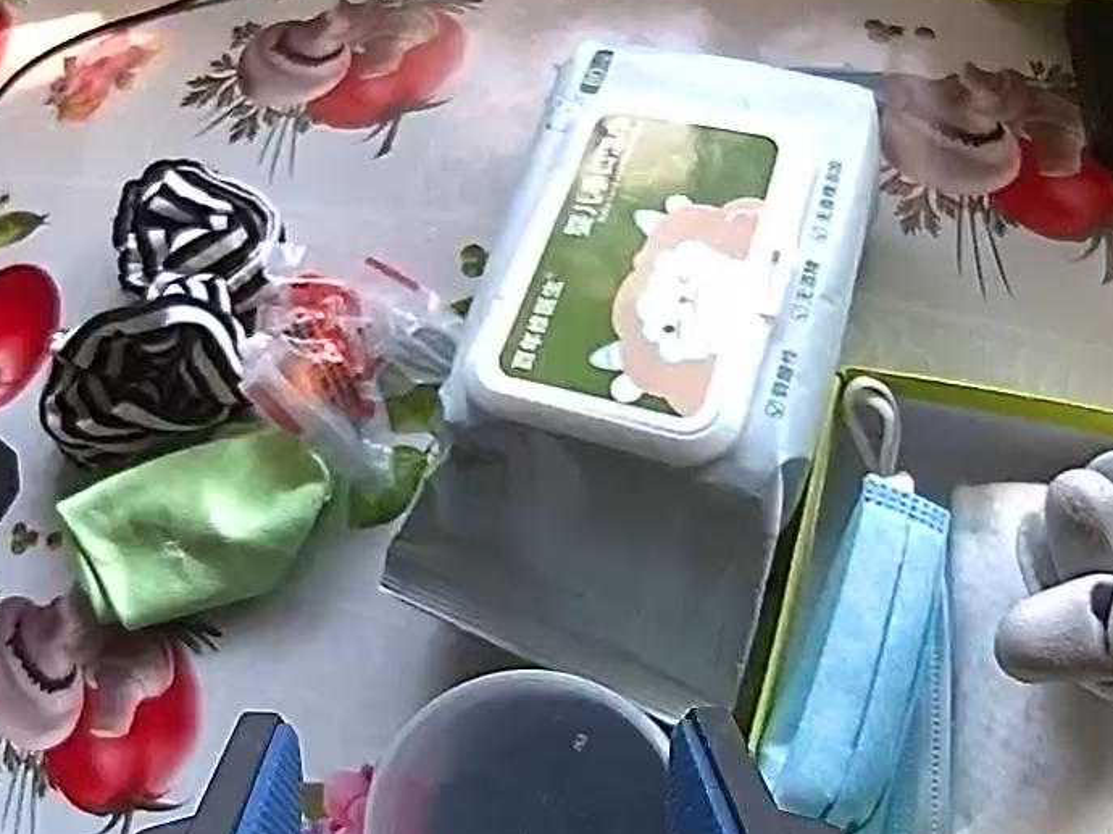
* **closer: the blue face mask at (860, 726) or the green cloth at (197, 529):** the blue face mask
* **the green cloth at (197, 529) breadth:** 50 mm
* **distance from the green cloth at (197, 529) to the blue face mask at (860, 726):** 191 mm
